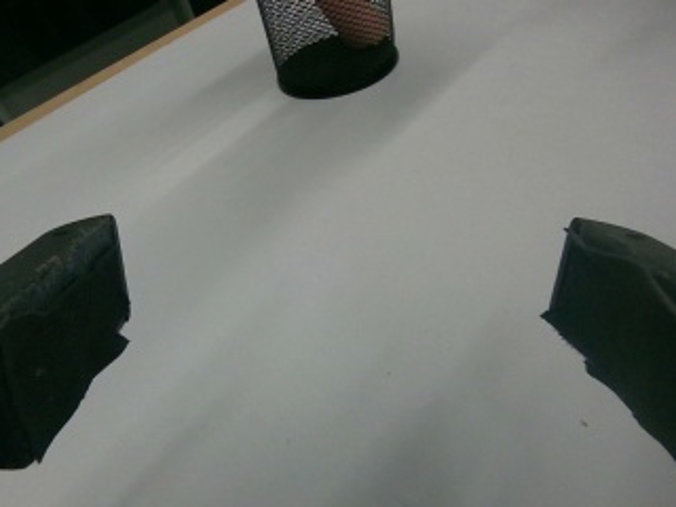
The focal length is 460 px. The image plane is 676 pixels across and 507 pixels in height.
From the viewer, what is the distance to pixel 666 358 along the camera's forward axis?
0.228 ft

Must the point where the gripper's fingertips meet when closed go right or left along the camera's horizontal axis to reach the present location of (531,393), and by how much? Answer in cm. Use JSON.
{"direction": "right", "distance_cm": 5.5}

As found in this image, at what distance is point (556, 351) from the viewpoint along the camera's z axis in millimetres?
146

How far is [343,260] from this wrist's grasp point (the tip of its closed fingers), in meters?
0.078

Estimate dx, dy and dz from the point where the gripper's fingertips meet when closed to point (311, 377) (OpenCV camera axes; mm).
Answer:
(-11, 40, 42)

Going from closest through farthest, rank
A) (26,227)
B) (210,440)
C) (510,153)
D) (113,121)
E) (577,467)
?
(577,467), (210,440), (510,153), (26,227), (113,121)

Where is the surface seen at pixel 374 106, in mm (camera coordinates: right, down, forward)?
(21, -87, 273)

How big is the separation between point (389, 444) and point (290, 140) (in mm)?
183

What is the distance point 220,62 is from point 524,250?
0.996 ft

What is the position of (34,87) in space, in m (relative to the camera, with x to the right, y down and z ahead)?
(-0.983, -0.538, 1.411)

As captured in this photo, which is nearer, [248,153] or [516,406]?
[516,406]

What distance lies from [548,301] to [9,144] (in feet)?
1.311

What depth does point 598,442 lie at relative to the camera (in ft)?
0.414

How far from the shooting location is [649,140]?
20.7 centimetres

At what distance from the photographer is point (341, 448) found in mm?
136

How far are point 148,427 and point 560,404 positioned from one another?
0.130 m

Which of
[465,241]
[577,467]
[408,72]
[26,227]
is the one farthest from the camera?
[408,72]

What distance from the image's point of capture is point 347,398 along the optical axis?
0.147 m

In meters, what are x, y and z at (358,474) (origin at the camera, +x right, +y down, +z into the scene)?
(0.005, 0.063, 0.130)

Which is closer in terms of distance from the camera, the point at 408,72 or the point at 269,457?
the point at 269,457

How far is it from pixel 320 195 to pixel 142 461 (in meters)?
0.136

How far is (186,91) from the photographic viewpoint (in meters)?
0.347

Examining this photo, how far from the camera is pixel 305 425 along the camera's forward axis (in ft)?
0.468

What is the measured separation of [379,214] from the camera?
0.675 ft

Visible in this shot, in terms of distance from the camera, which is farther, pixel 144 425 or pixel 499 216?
pixel 499 216

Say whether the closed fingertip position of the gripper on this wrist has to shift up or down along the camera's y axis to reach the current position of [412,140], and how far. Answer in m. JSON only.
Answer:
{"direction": "up", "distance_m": 0.061}

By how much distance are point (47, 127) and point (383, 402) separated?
0.362 meters
